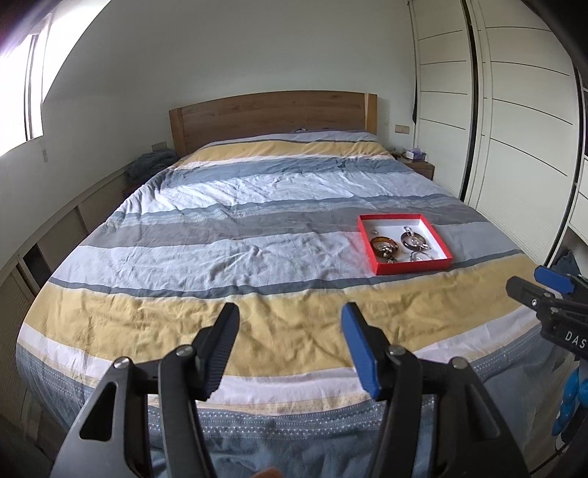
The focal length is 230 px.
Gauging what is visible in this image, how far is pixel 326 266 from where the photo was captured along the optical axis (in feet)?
1.670

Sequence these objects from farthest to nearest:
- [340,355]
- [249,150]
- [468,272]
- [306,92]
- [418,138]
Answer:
1. [418,138]
2. [306,92]
3. [249,150]
4. [468,272]
5. [340,355]

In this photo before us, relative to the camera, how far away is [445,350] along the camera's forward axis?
11.44 inches

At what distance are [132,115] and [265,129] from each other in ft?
4.481

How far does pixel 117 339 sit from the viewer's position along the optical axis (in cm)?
32.9

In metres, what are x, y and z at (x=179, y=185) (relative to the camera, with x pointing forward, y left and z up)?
(1.113, 0.622, 0.347)

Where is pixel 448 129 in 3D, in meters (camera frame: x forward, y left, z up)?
(1.384, -1.348, 1.012)

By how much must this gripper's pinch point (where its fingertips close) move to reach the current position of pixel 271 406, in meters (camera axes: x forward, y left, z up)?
(0.128, 0.028, -0.188)

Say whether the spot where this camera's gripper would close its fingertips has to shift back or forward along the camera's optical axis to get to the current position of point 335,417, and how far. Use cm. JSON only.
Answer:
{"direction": "forward", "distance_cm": 10.8}

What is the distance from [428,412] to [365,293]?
266 millimetres

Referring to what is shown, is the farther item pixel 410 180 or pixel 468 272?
pixel 410 180

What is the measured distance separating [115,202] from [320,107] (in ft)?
6.362

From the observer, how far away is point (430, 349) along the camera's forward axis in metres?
0.308

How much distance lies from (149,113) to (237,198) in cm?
169.4

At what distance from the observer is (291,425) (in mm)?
226

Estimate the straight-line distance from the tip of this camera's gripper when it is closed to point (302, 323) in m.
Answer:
0.269

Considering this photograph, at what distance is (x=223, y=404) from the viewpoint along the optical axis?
0.862 feet

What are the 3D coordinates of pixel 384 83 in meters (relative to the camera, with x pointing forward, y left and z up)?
(1.598, -0.890, 1.568)

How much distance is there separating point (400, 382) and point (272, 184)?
995 millimetres

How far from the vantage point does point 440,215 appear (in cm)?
69.0

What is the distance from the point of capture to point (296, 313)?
1.308ft

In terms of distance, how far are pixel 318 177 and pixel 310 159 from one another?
14.14 inches

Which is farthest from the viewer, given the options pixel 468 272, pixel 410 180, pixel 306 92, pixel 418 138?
pixel 418 138

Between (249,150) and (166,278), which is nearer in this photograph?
(166,278)

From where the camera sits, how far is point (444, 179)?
1612 millimetres

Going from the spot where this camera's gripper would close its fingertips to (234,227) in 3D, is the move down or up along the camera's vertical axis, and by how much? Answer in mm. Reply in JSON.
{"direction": "up", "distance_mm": 97}

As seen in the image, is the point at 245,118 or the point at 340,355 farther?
the point at 245,118
